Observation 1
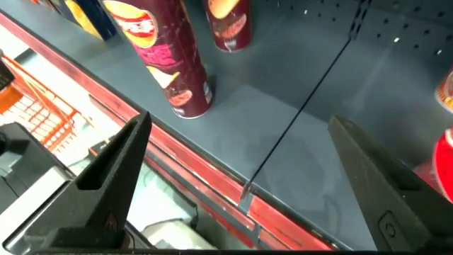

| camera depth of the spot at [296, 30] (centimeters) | 40.2 |
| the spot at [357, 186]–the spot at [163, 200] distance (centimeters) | 112.0 |
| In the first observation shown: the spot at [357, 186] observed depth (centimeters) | 9.6 |
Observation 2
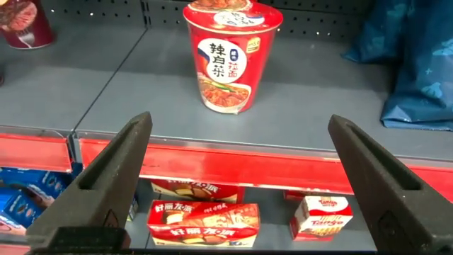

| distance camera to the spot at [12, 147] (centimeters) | 25.7 |
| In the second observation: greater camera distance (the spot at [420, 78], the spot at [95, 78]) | spot at [95, 78] |
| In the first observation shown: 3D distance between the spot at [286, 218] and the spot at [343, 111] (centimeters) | 16.3 |
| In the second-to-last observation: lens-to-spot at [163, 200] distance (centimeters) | 110.4 |
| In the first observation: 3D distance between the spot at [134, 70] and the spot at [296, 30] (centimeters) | 29.2 |
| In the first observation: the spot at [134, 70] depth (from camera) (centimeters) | 41.4 |
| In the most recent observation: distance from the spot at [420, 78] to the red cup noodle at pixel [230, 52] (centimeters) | 23.0 |
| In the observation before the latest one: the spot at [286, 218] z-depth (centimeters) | 26.1 |
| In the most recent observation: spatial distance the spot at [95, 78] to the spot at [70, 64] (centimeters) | 5.9 |
